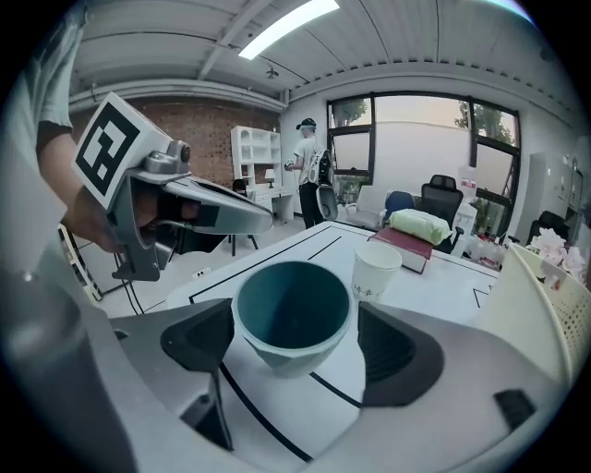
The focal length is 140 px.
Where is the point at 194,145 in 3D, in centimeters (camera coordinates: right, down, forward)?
(-170.2, -150.7, 181.7)

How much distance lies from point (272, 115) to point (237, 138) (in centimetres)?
129.9

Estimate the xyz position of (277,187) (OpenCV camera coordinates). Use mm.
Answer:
(-373, -980, 2830)

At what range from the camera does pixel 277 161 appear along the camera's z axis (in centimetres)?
282.1

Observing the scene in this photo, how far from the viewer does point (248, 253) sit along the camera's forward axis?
1.897m

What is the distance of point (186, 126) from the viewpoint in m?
1.614

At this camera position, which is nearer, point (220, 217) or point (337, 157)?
point (220, 217)

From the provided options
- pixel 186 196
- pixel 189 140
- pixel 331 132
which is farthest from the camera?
pixel 331 132

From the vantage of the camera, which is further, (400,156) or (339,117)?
(339,117)

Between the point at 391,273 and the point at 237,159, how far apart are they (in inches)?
106.93

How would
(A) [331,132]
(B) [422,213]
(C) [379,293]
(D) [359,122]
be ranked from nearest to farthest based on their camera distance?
(C) [379,293] → (B) [422,213] → (D) [359,122] → (A) [331,132]

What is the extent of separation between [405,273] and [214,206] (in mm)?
375

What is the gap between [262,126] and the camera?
2.528 metres

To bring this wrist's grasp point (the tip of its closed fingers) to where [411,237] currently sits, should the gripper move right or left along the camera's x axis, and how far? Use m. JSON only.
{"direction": "right", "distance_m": 0.331}

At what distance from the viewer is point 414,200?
172.7 centimetres

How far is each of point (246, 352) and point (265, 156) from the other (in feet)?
10.164

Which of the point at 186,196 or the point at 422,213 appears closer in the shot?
the point at 186,196

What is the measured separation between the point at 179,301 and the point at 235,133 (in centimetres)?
276.9

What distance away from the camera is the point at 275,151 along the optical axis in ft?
8.975

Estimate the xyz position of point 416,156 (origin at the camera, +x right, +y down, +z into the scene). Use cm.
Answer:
(196.0, -126.2, 165.4)

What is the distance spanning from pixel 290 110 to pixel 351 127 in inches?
57.92

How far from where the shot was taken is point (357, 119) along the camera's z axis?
2.047 m

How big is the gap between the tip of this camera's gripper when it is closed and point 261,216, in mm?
80

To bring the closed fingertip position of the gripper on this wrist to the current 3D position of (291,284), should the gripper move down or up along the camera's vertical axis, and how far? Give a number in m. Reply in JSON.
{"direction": "up", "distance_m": 0.021}

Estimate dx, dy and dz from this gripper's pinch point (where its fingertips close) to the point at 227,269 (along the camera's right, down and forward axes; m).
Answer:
(-0.151, 0.027, 0.196)

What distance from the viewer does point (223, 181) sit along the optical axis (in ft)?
7.774

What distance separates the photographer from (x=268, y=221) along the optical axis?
143 mm
